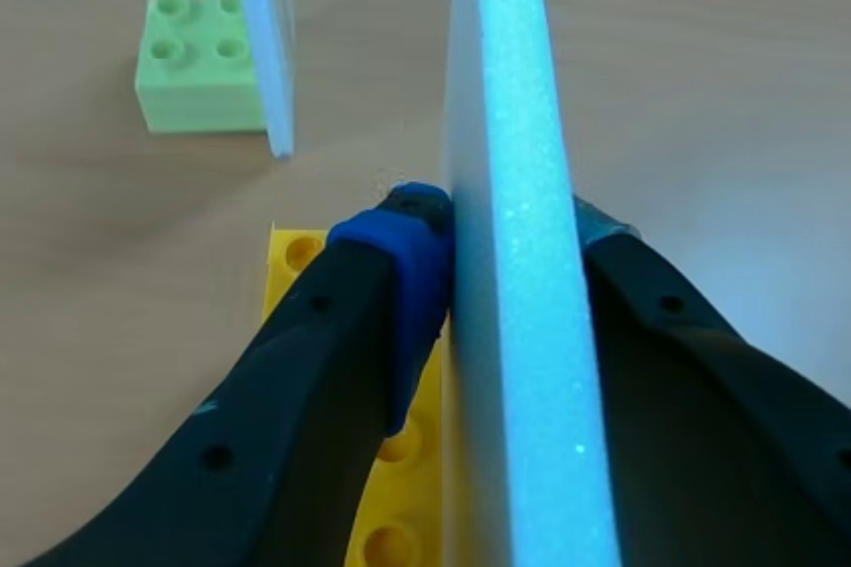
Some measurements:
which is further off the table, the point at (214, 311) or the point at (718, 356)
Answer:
the point at (718, 356)
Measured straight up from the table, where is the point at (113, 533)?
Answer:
approximately 3.9 inches
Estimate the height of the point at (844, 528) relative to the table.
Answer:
approximately 4.2 inches
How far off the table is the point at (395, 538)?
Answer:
approximately 1.5 inches
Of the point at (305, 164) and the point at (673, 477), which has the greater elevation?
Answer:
the point at (673, 477)
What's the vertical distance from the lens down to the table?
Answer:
approximately 6.5 inches
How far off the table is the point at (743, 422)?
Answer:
approximately 3.9 inches
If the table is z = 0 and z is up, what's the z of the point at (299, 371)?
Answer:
approximately 3.5 inches
